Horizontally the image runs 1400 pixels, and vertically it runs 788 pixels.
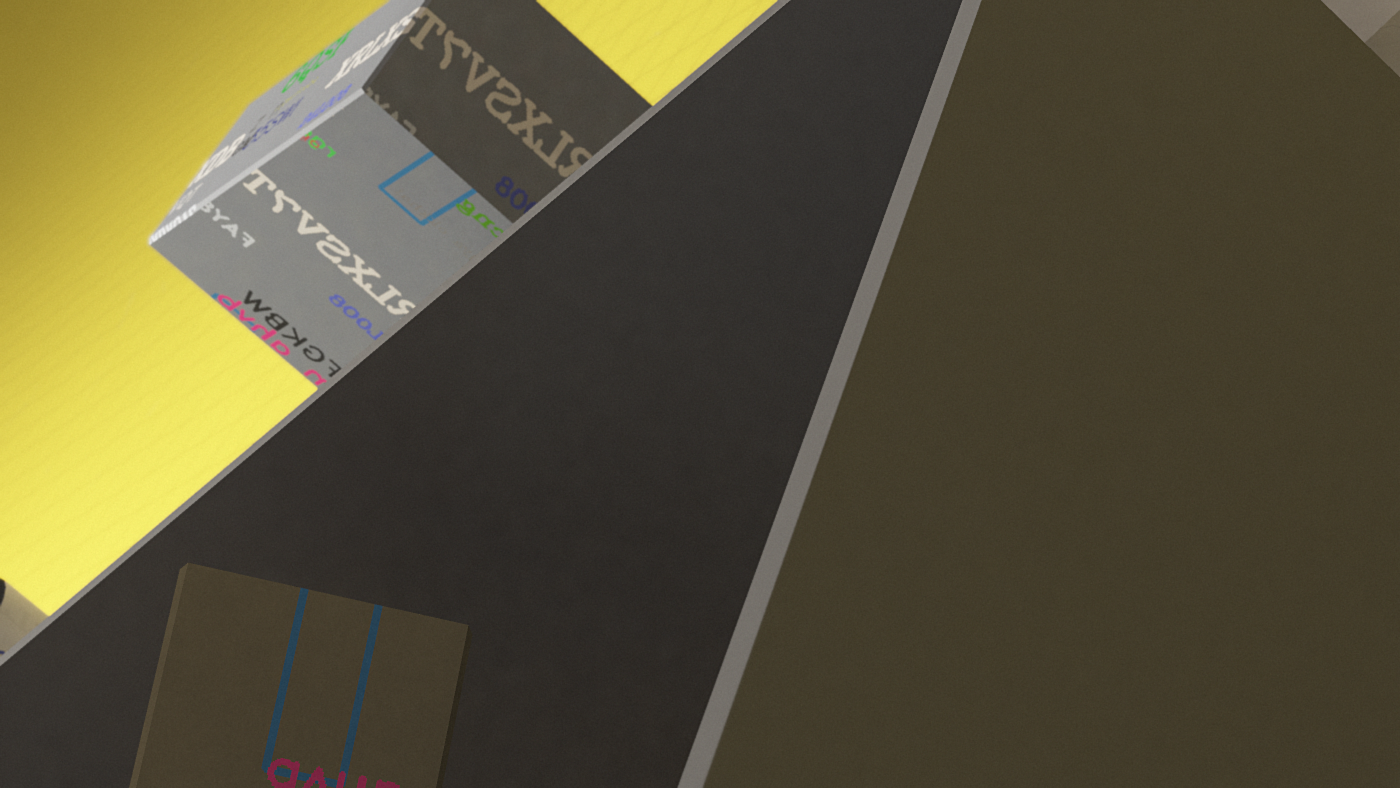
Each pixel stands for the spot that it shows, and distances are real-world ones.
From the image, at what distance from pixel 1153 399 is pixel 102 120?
219.1 cm

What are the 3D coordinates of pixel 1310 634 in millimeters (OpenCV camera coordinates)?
(60, 23, 383)

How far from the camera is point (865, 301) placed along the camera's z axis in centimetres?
36.4

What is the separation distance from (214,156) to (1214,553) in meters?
0.395

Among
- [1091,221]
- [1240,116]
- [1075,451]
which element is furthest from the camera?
[1240,116]

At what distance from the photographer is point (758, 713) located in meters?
0.319

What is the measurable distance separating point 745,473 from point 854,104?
0.200 ft

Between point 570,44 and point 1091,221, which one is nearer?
point 1091,221

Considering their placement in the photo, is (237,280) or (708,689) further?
(237,280)

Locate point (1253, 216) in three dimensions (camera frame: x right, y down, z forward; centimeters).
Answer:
(5.9, -1.9, 42.0)

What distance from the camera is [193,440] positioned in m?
1.540

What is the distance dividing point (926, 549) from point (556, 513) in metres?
0.185

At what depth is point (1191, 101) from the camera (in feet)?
1.391

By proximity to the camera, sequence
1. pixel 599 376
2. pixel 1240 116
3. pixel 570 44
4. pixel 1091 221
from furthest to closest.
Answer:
1. pixel 570 44
2. pixel 599 376
3. pixel 1240 116
4. pixel 1091 221

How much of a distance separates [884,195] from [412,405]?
76mm

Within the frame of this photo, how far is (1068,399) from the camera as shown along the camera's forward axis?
14.80 inches

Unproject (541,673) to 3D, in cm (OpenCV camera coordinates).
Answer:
(-2.2, 3.9, 54.6)

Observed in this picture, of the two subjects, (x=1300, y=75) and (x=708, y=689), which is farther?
(x=708, y=689)

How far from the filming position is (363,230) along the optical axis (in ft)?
2.285

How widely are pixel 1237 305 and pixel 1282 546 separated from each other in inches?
1.22

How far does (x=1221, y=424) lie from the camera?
0.393 meters

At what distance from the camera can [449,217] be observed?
2.231 feet

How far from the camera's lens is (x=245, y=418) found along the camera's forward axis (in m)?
1.489
